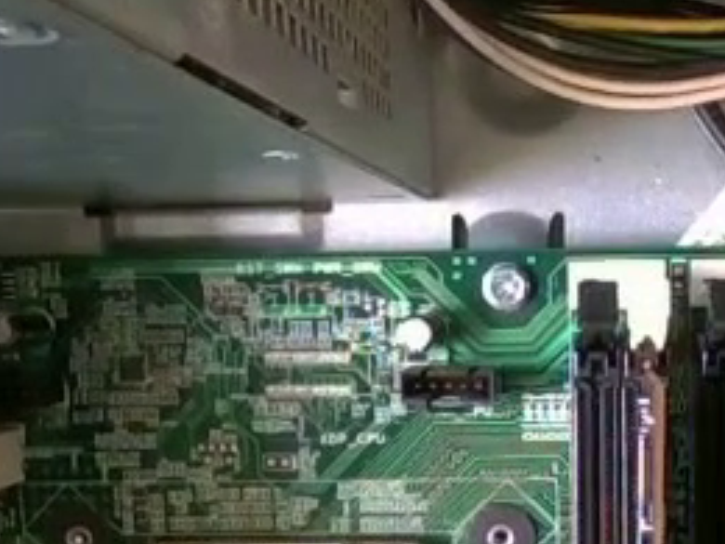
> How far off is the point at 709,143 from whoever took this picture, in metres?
0.19 metres.
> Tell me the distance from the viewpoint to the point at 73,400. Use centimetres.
20 centimetres.
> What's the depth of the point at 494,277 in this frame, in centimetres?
19 centimetres.
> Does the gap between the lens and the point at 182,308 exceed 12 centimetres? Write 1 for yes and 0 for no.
1
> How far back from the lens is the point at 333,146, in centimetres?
12 centimetres.
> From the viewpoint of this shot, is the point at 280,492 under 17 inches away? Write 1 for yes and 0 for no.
1
